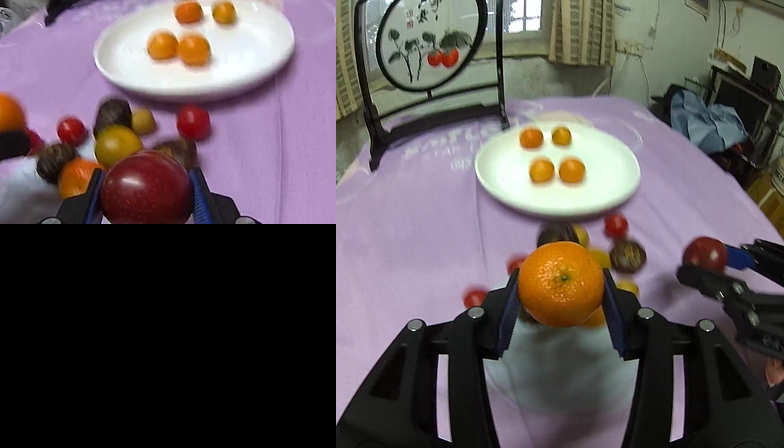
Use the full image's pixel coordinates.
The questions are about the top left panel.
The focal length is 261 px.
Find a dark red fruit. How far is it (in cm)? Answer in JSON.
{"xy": [147, 193], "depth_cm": 9.1}
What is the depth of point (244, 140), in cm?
21.2
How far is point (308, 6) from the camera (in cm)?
34.6
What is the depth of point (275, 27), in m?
0.30
